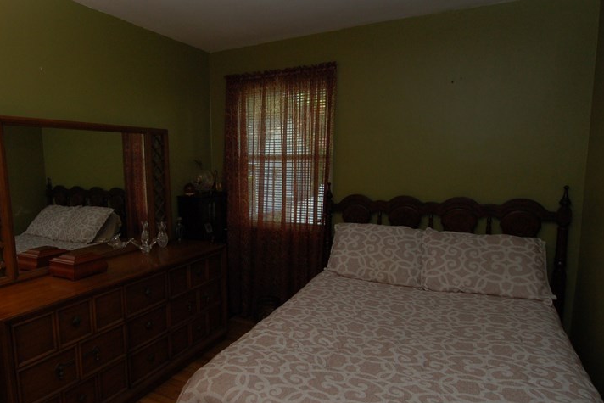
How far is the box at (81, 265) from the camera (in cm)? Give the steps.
Opposite edges: (48, 269), (107, 262)
True size ≈ 36.1 cm
Apparent size = √((107 − 48)² + (269 − 262)²) = 59 px
Focal length ≈ 380 px
Distance from the camera = focal length × true size ÷ apparent size = 380 × 36.1 ÷ 59 = 232.5 cm
